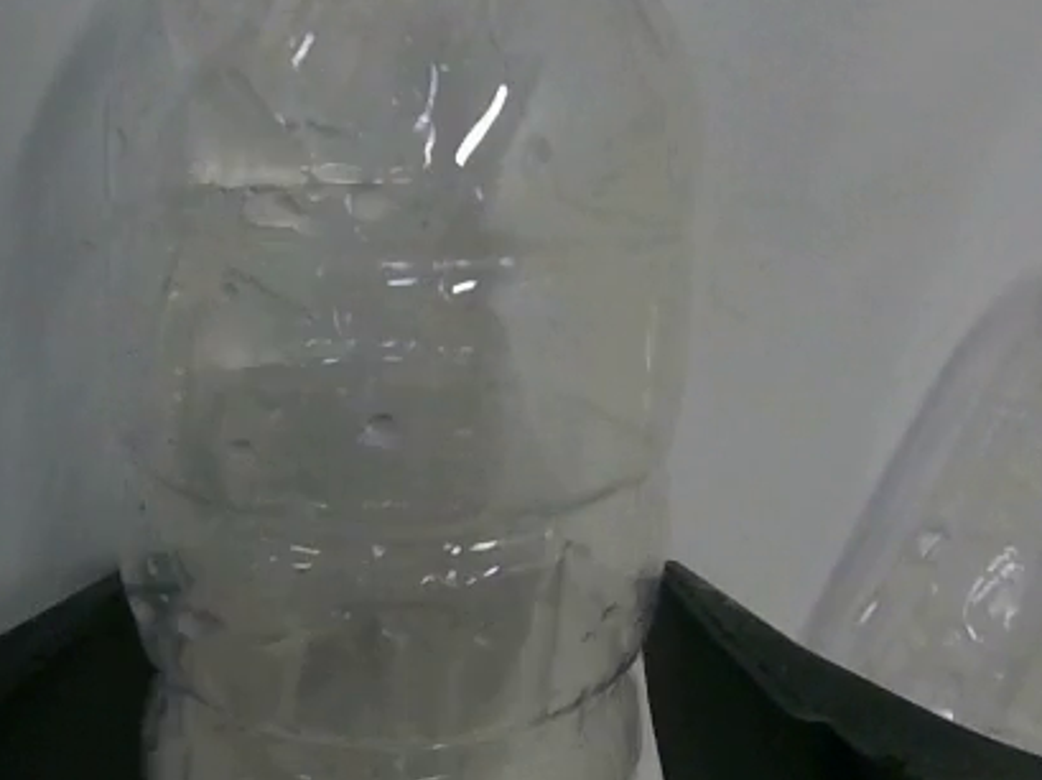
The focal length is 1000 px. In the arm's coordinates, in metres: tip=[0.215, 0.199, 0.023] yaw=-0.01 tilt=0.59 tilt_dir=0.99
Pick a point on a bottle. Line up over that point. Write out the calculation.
Bottle: at (403, 113)
Where the gripper would land: (406, 580)
Offset right in the image ≈ 0.000 m
Offset up in the image ≈ 0.066 m
Image right, in the arm's axes = (cos(yaw), sin(yaw)) = (cos(-0.01), sin(-0.01)) = (1.000, -0.010)
Image up, in the arm's axes = (-sin(yaw), cos(yaw)) = (0.010, 1.000)
Move = offset right × image right + offset up × image up = 0.000 × (1.000, -0.010) + 0.066 × (0.010, 1.000) = (0.001, 0.066) m
Target = tip + move = (0.215, 0.199) + (0.001, 0.066) = (0.216, 0.265) m
Length of the move = √(0.001² + 0.066²) = 0.066 m
Lined up before moving (within 0.02 m)? 0.066 ≥ 0.02, so no
